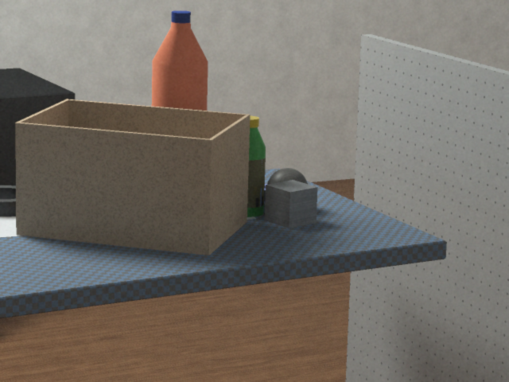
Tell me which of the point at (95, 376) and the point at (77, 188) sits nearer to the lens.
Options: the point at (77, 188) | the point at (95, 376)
the point at (77, 188)
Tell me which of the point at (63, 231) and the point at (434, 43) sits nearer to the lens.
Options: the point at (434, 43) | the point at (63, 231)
the point at (63, 231)
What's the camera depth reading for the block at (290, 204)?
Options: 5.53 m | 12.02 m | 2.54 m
2.54 m
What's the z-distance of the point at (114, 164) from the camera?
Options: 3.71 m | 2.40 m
2.40 m
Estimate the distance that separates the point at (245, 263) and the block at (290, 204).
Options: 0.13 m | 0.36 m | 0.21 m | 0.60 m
0.21 m
